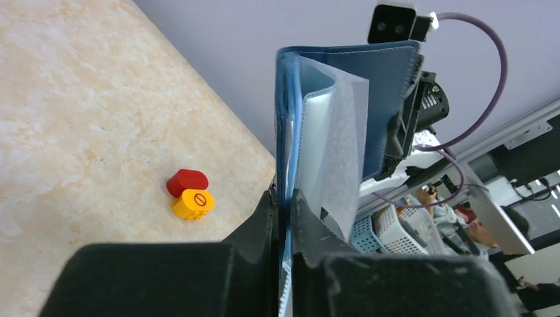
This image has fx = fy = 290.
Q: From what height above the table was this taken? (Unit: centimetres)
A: It's 36.4cm up.
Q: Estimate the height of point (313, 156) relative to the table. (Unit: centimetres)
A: It's 31.8cm up.
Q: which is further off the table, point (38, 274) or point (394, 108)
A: Point (394, 108) is higher.
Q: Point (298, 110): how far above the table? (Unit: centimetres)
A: Its height is 33.2cm.
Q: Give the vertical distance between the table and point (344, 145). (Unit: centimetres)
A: It's 32.8cm up.
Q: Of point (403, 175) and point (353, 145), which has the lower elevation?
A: It's point (403, 175).
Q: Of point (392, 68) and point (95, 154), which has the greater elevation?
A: Point (392, 68) is higher.
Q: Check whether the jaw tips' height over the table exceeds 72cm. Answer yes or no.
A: No.
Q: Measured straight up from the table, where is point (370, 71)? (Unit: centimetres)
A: Its height is 36.1cm.
